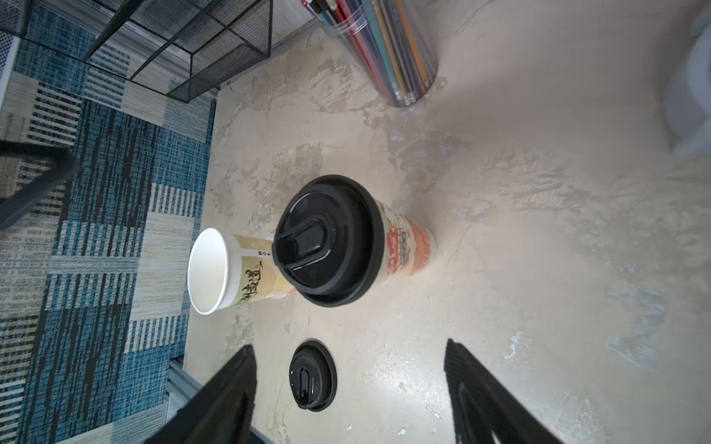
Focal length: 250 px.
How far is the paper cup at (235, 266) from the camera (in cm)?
26.4
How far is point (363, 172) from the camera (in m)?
0.382
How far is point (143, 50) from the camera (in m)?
0.610
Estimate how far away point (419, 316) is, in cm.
30.6
